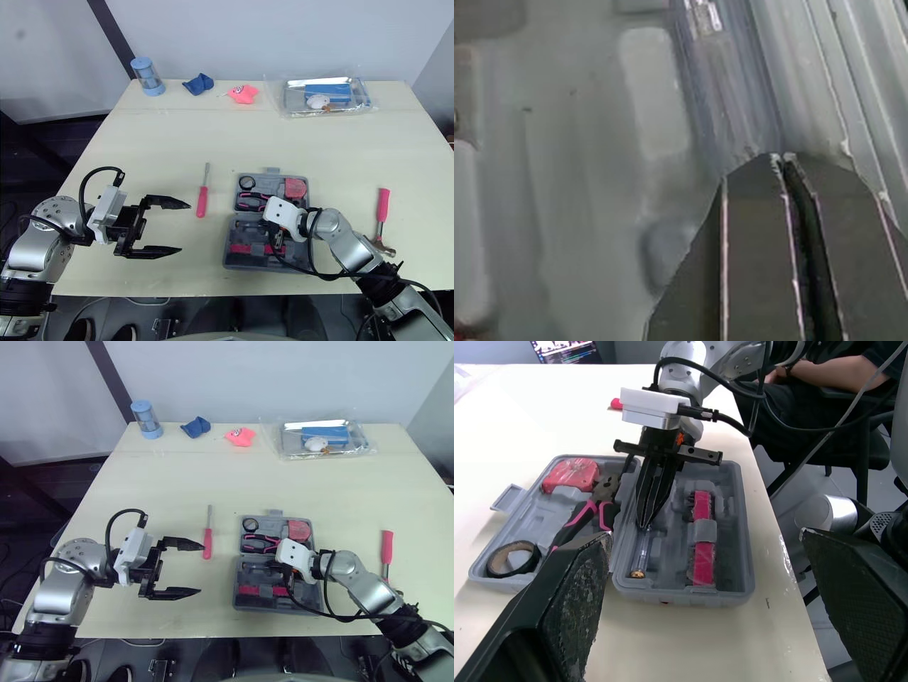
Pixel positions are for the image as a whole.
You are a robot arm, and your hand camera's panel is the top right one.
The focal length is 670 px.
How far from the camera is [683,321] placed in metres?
0.063

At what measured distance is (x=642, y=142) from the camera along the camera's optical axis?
11.6 centimetres

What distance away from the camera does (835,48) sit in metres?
0.107

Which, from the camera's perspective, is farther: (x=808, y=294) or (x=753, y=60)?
(x=753, y=60)

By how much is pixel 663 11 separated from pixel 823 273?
73 millimetres

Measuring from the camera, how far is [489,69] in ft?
0.376

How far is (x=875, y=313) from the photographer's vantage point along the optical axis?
0.061 m

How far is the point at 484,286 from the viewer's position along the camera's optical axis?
0.101 metres

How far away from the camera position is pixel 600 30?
12.3cm

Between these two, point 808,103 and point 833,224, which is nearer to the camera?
point 833,224

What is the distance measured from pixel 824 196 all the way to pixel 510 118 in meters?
0.055

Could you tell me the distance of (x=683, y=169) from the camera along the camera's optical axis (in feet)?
0.373

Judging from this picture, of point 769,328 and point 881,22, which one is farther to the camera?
point 881,22

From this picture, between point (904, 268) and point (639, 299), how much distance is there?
51 millimetres

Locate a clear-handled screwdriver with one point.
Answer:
(713, 35)

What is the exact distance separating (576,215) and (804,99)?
0.041 metres

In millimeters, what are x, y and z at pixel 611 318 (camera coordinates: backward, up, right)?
(-106, -23, -11)

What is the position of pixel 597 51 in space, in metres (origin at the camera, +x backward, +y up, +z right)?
(-0.122, 0.022, -0.015)
